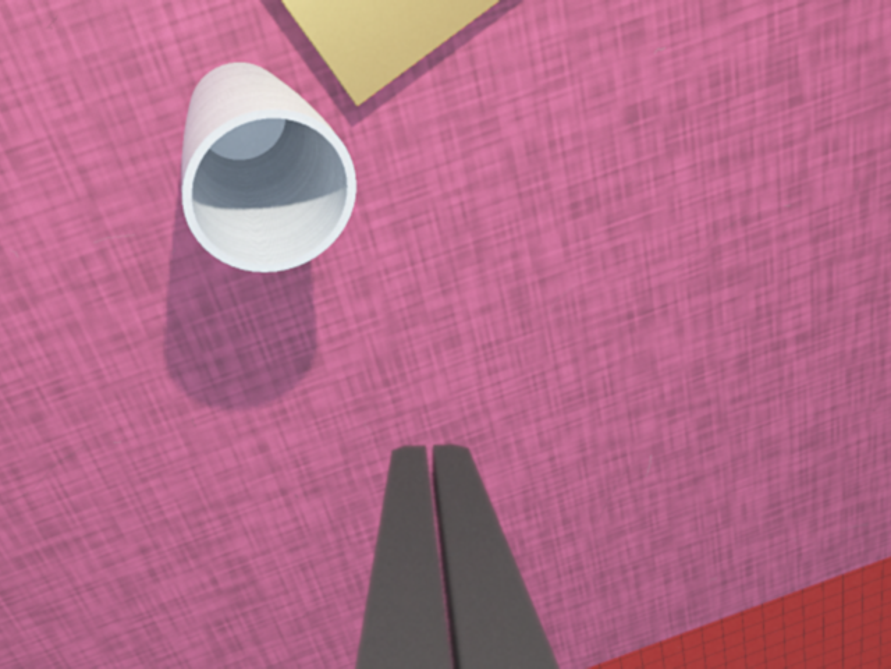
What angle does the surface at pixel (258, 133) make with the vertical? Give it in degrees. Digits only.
90
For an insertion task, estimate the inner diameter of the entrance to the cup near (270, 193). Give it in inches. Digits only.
2.1
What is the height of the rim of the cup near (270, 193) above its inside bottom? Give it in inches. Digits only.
3.1
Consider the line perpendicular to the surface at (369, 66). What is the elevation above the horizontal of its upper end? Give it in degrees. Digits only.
90
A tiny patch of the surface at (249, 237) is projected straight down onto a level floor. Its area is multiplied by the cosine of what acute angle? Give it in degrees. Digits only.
85
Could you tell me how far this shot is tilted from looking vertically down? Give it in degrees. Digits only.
36
